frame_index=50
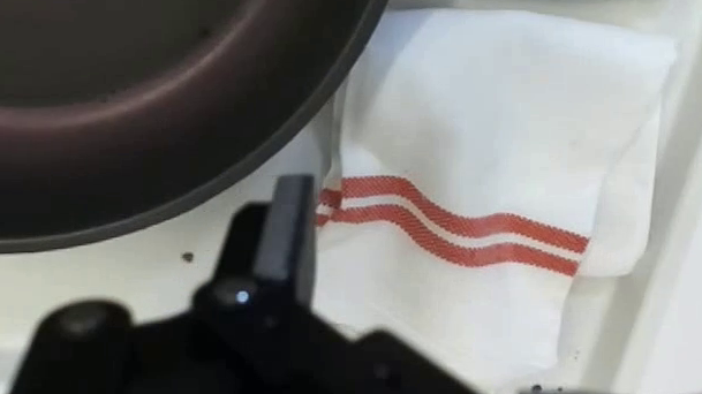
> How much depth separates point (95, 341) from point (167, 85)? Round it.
The gap is 0.27 m.
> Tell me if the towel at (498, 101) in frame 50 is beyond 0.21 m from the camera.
Yep
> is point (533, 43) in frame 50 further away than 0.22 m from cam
Yep
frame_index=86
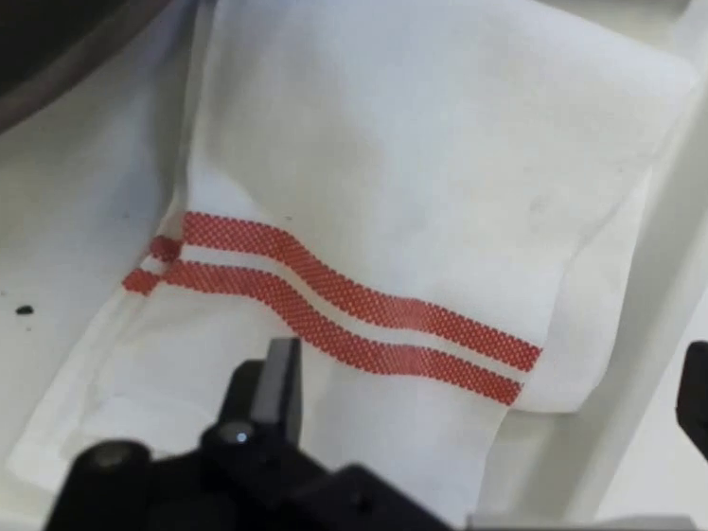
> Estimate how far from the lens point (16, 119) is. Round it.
I'd estimate 0.15 m.
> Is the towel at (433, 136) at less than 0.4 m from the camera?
Yep
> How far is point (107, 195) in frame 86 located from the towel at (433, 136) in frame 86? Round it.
roughly 0.10 m
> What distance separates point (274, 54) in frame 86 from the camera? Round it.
0.20 m or so.
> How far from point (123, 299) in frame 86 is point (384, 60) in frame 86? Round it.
0.11 m or so.
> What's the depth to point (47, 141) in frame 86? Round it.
Close to 0.20 m.
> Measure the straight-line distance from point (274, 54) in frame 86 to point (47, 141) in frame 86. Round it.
~0.07 m
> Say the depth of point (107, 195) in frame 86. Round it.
Roughly 0.21 m.
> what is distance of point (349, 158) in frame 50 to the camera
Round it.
0.39 m from the camera.
